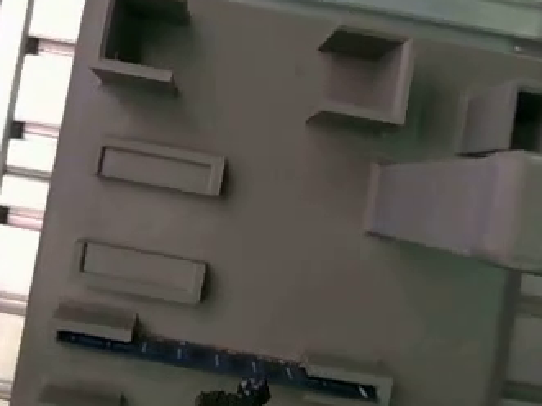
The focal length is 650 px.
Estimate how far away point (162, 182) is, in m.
0.284
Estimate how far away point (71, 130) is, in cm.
29.5
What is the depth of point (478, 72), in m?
0.295
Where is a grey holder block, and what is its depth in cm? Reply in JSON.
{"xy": [519, 212], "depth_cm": 15.5}
